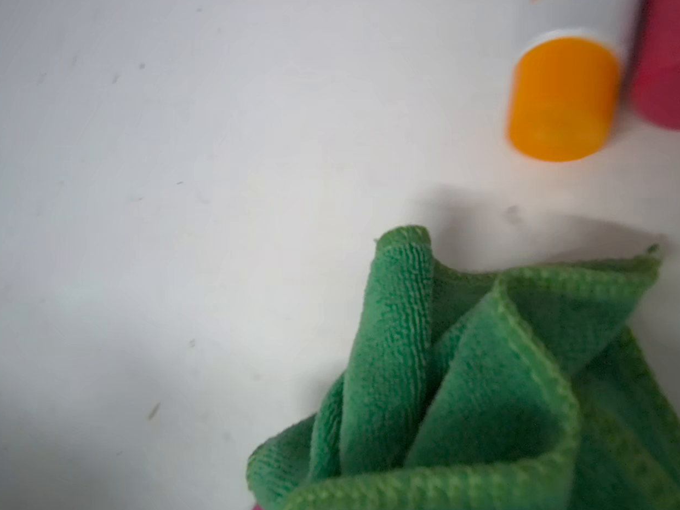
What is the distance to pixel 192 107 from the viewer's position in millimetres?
190

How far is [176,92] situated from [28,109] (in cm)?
15.1

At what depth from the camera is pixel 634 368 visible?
7.6 centimetres

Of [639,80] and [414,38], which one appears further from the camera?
[414,38]

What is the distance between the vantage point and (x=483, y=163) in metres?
0.110

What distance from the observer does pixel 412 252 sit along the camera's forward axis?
84mm

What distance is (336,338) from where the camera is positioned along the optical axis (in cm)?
12.6

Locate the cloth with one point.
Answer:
(487, 446)

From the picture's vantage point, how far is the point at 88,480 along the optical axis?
0.177 metres

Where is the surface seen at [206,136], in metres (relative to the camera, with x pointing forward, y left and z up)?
(0.179, 0.059, 0.050)

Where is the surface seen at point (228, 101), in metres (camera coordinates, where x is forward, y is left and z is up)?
(0.177, 0.049, 0.064)

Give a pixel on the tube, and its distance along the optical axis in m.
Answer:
[564,99], 0.088 m

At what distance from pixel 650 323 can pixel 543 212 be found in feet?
0.122

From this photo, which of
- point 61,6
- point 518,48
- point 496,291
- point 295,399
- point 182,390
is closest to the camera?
point 496,291

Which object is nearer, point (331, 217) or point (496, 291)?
point (496, 291)

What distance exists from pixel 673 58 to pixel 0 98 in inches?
15.80

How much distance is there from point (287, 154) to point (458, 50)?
0.238 ft

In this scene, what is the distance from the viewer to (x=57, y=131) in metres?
0.254

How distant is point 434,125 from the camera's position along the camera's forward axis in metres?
0.121
